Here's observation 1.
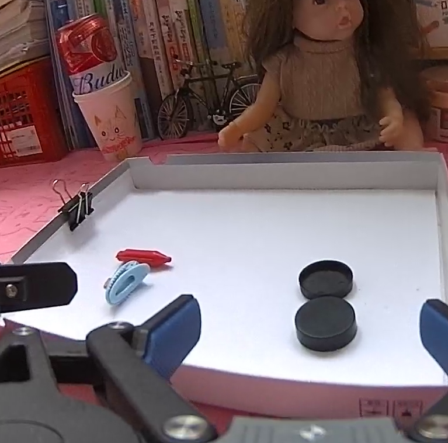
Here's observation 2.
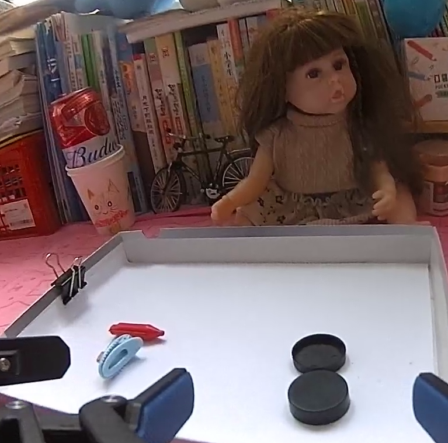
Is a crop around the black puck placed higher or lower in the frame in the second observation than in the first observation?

Lower.

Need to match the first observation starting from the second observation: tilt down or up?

Down.

